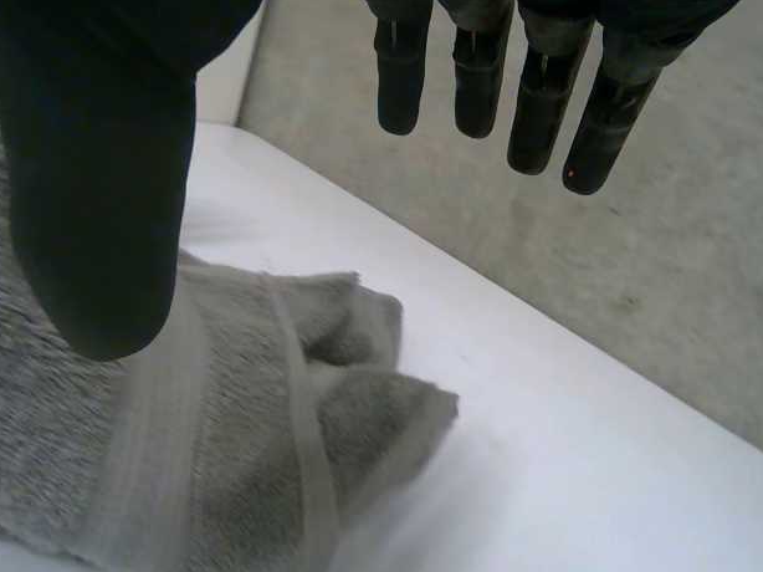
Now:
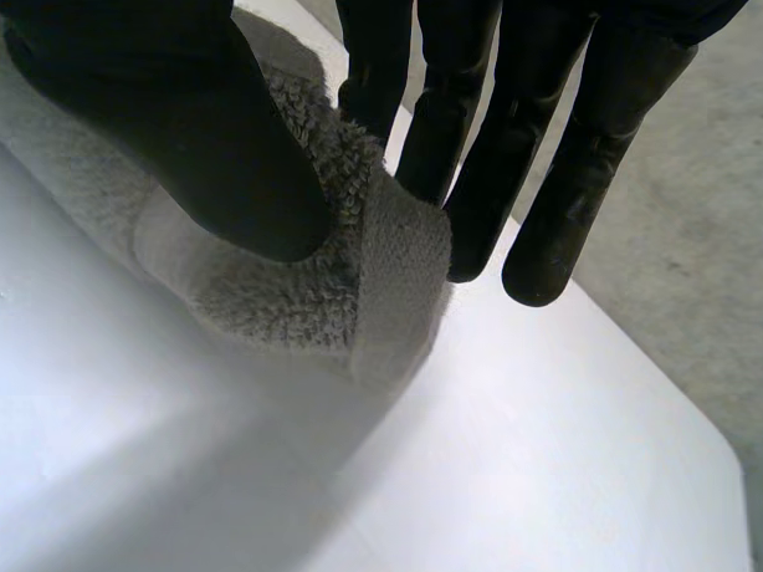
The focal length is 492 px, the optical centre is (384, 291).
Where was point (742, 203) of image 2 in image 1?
out of view
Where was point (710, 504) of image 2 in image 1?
out of view
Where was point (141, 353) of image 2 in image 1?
out of view
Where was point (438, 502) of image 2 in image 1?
out of view
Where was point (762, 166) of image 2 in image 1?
out of view
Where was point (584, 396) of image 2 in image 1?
out of view
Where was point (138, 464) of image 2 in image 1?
out of view
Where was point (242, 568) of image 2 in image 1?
out of view
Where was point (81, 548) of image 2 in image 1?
out of view
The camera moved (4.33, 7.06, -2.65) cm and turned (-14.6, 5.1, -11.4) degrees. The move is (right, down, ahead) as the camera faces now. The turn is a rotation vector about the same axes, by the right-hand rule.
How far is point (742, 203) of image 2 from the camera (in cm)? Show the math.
Same point in image 1: out of view, so can't triangulate
Depth ~ 57.6 cm
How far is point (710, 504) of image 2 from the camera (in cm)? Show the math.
Same point in image 1: out of view, so can't triangulate
Depth ~ 50.5 cm
